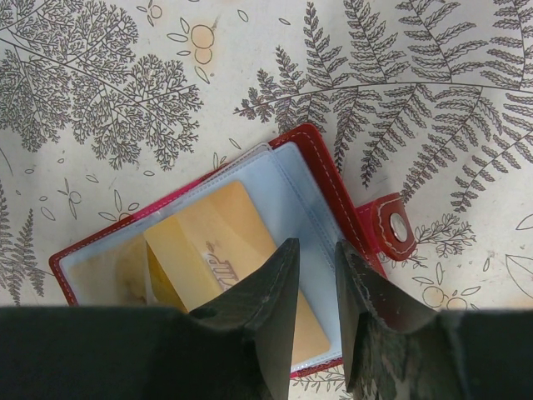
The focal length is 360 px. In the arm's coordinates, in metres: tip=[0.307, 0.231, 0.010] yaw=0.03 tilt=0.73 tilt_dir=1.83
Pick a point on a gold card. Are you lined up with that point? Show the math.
Gold card: pixel (211, 243)
Where the gripper would land, going straight down: (318, 246)
Offset right in the picture ≈ -0.049 m
Offset up in the picture ≈ -0.002 m
Picture right, in the arm's axes = (cos(yaw), sin(yaw)) = (cos(0.03), sin(0.03)) = (1.000, 0.030)
Picture up, in the arm's axes = (-sin(yaw), cos(yaw)) = (-0.030, 1.000)
Move = offset right × picture right + offset up × picture up = -0.049 × (1.000, 0.030) + (-0.002) × (-0.030, 1.000) = (-0.049, -0.003) m
Goal = tip + move = (0.307, 0.231) + (-0.049, -0.003) = (0.258, 0.228) m
Length of the move = √((-0.049)² + (-0.003)²) = 0.049 m
Lined up (within 0.02 m)? 0.049 ≥ 0.02, so no
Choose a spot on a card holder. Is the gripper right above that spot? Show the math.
Card holder: pixel (285, 170)
Where the gripper would land, going straight down: (318, 246)
Offset right in the picture ≈ -0.014 m
Offset up in the picture ≈ 0.031 m
Picture right, in the arm's axes = (cos(yaw), sin(yaw)) = (cos(0.03), sin(0.03)) = (1.000, 0.030)
Picture up, in the arm's axes = (-sin(yaw), cos(yaw)) = (-0.030, 1.000)
Move = offset right × picture right + offset up × picture up = -0.014 × (1.000, 0.030) + 0.031 × (-0.030, 1.000) = (-0.015, 0.031) m
Goal = tip + move = (0.307, 0.231) + (-0.015, 0.031) = (0.292, 0.262) m
Length of the move = √((-0.015)² + 0.031²) = 0.034 m
Lined up (within 0.02 m)? 0.034 ≥ 0.02, so no
